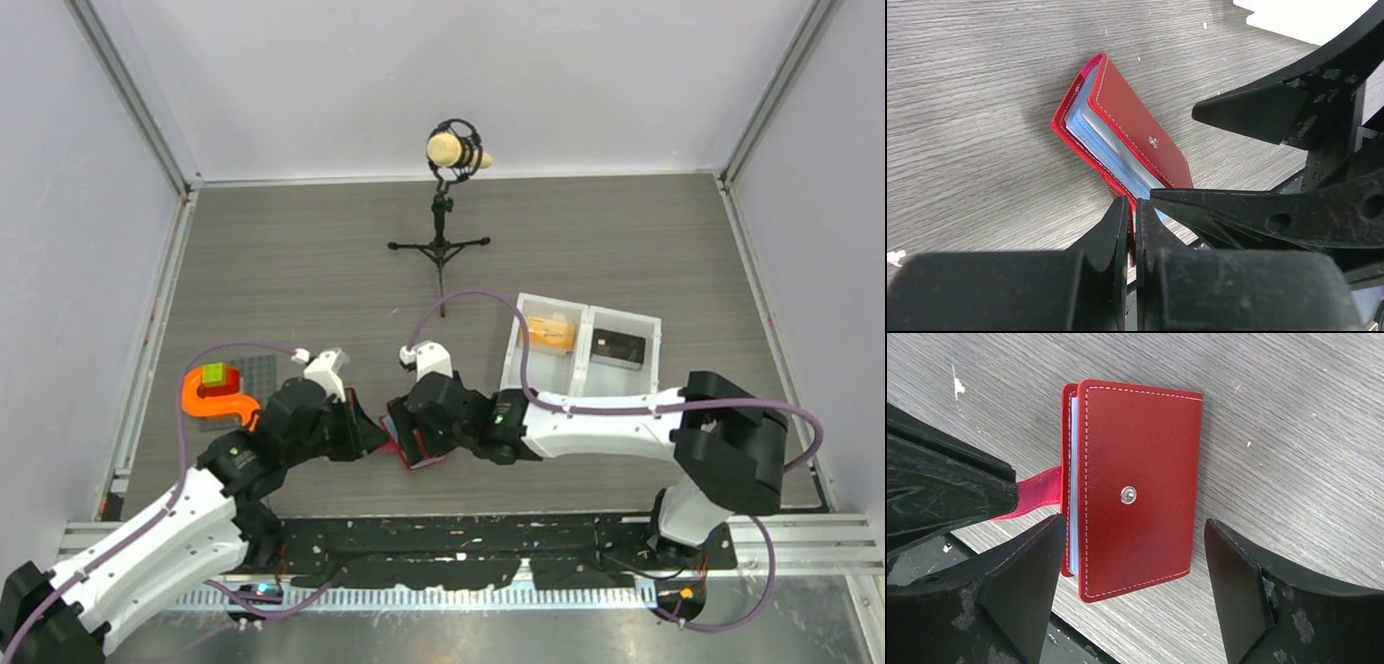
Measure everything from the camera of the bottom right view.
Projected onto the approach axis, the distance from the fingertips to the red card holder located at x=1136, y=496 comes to 1.5 centimeters.
